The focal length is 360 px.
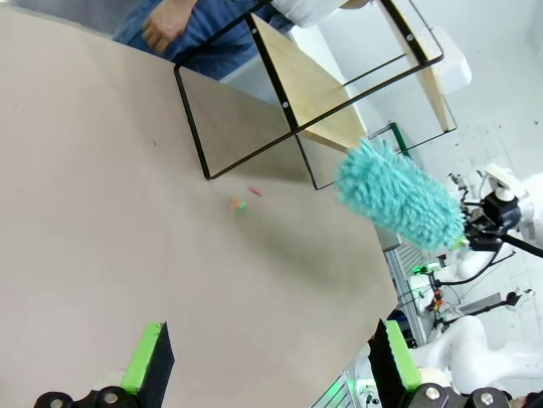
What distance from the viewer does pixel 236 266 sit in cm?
53.6

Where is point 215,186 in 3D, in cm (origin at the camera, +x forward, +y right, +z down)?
(58.0, -9.0, -2.8)

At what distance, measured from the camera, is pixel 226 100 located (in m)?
0.750

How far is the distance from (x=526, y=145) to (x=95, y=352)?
11.555 ft

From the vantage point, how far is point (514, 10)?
234.4 centimetres

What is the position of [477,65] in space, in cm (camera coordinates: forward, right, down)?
(291.3, 194.7, -134.5)

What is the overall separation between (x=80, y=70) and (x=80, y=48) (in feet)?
0.148

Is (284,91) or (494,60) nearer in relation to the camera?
(284,91)

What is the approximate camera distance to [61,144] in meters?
0.358

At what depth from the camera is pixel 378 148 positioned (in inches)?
18.15

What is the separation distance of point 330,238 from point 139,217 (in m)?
0.585

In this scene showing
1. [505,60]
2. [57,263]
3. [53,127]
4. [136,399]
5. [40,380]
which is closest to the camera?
[136,399]

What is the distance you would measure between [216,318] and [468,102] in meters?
3.328

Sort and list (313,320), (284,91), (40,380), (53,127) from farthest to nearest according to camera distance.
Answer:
(313,320) > (284,91) > (53,127) > (40,380)

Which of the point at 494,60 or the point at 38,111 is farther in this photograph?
the point at 494,60

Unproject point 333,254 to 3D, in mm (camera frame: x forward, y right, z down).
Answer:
(880, 153, 123)

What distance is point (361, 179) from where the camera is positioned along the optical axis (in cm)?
45.9

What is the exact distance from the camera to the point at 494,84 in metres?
2.847

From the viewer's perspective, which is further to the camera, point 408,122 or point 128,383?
point 408,122

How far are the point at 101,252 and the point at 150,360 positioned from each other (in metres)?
0.279

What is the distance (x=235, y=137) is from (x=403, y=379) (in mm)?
645

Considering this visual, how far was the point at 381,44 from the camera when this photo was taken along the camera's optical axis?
2.489 m

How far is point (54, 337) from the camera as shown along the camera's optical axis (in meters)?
0.264
